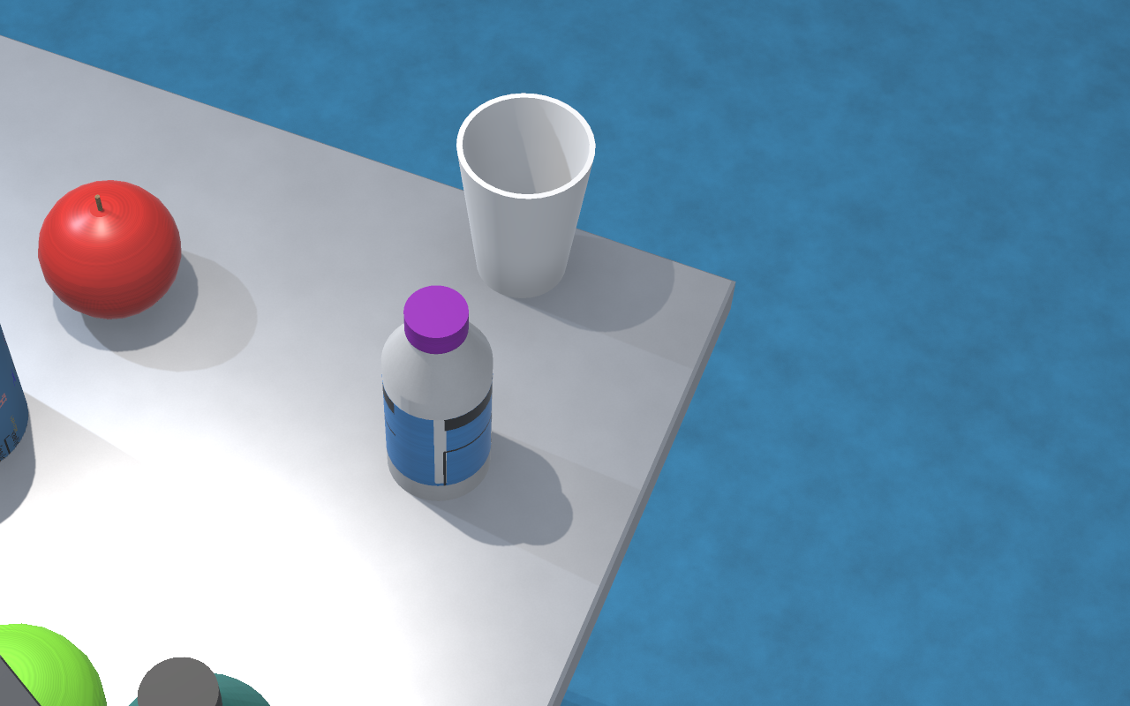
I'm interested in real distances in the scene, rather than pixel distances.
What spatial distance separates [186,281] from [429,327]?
222mm

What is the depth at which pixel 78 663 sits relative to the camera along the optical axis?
2.808 ft

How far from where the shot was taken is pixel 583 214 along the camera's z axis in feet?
7.273

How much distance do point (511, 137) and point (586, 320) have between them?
107mm

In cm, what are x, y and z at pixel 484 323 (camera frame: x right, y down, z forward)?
(-4.4, -1.6, 104.5)

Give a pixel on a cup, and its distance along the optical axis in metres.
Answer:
(523, 163), 1.043 metres

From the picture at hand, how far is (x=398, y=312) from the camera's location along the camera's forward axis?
3.434ft

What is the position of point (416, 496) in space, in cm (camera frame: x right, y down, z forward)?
(-7.5, 7.3, 98.1)

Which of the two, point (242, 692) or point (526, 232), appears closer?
point (242, 692)

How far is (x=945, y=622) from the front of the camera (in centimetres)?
193.8

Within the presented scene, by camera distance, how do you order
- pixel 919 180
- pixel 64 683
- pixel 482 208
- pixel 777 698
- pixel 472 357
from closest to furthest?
pixel 64 683 → pixel 472 357 → pixel 482 208 → pixel 777 698 → pixel 919 180

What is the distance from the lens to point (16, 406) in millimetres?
969

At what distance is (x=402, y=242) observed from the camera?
1.074 meters

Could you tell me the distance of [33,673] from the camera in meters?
0.837

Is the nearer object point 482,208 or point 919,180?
point 482,208

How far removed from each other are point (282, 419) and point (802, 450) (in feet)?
3.670

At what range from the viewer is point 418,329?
2.905 ft

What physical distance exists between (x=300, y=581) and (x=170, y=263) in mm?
185
